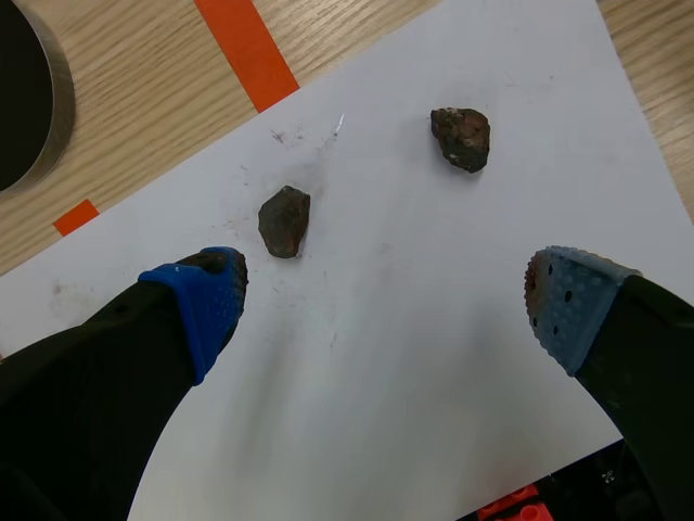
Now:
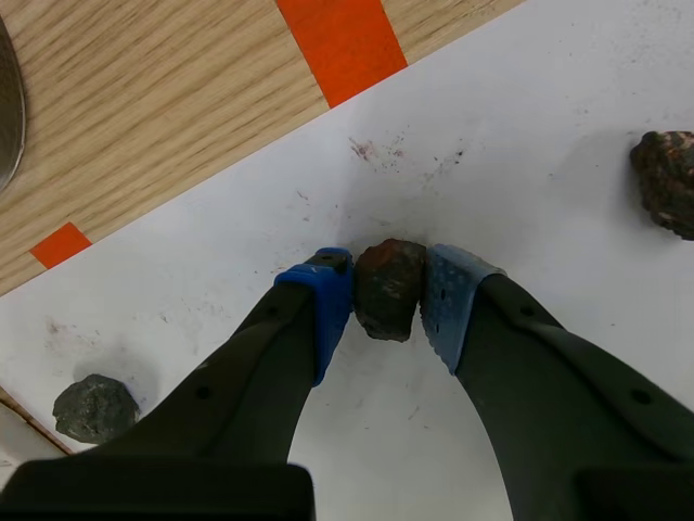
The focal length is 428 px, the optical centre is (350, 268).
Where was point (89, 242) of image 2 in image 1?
[97, 213]
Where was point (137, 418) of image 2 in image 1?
hidden
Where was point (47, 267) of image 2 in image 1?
[63, 235]
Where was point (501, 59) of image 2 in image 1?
[349, 81]
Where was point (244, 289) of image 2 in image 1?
[204, 240]
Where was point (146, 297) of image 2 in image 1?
[134, 254]
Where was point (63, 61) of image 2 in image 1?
[102, 95]
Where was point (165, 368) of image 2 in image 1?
hidden
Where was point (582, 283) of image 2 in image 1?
[427, 216]
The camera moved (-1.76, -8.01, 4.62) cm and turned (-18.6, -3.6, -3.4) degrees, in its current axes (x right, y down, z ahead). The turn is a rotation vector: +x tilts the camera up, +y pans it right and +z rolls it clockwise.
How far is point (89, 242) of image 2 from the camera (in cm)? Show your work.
Same point in image 1: (97, 213)
Lens distortion: small
Without the rotation = (97, 213) rotated by (18.6, 3.6, 3.4) degrees = (116, 49)
Shift in y = 49 − 242 = -193 px
Pixels from centre = 49 − 268 = -219 px
Depth = (focal length × move down − pixels from centre × move ahead) / shift = (428 × (-8.01) − (-219) × 4.62) / (-193) = (-3428.28 − (-1011.78)) / (-193) = -2416.5 / (-193) = 12.5 cm
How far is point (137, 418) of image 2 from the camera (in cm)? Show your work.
Same point in image 1: hidden, so can't triangulate
Depth ≈ 15.5 cm
